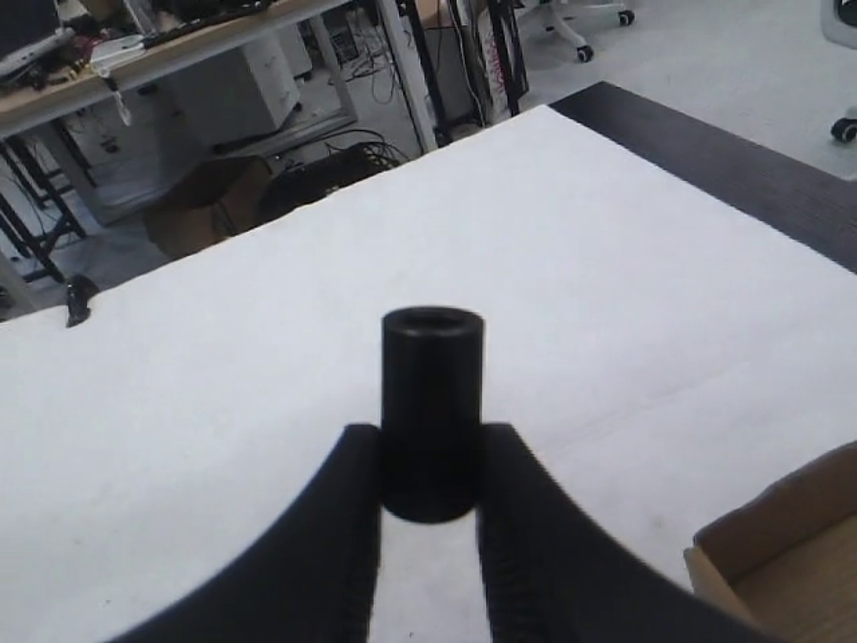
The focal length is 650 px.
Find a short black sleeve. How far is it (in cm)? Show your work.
Position in the image: (431, 389)
Opposite edges: (429, 523), (433, 307)
Apparent size = √((433 - 429)² + (523 - 307)²) = 216 px
Actual size ≈ 3.6 cm
Depth = focal length · actual size / apparent size = 650 · 3.6 / 216 = 10.8 cm
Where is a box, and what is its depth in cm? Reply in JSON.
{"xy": [790, 549], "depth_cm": 28.0}
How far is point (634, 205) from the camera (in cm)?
51.3
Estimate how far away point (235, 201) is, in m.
1.995
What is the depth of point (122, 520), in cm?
39.8
